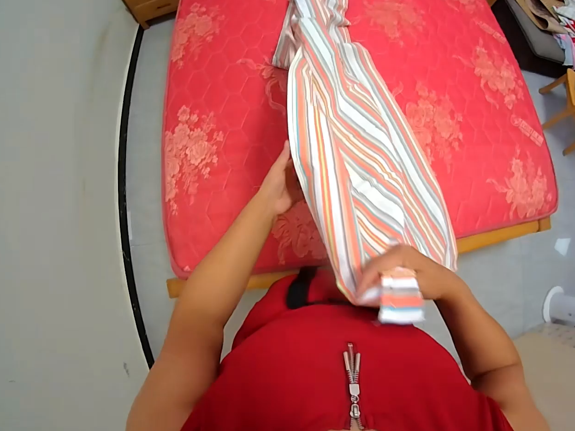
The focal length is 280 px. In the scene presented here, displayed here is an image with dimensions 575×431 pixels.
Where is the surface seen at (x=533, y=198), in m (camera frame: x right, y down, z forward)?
(1.096, -0.062, 0.917)

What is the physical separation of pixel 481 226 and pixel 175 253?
1179 millimetres

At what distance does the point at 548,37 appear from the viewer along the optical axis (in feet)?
3.50

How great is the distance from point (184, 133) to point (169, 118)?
3.95 inches

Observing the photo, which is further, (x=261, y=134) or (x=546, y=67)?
(x=546, y=67)

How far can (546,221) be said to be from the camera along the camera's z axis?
3.070ft

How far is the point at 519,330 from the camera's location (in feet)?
4.53

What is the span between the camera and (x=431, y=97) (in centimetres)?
99.0

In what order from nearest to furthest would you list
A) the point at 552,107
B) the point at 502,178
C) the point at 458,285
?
1. the point at 458,285
2. the point at 502,178
3. the point at 552,107

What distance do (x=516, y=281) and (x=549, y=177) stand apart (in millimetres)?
868

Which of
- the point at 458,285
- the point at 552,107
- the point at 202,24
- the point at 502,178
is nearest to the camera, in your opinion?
the point at 458,285

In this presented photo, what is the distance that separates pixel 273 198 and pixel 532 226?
1222mm

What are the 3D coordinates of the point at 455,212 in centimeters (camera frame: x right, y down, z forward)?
(64.4, -0.5, 95.4)

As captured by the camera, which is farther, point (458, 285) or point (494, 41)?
point (494, 41)

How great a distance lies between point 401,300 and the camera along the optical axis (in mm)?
271

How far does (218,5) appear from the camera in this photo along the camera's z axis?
3.449ft

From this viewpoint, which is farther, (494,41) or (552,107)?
(552,107)

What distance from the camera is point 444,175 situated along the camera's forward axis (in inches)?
37.82

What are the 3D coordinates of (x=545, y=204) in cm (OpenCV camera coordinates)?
(117.4, -3.5, 90.0)

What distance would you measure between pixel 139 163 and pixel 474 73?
1.90 meters

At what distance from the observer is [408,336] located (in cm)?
28.8

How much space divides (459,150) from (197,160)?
1.03 meters

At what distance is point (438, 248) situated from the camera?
0.86 m
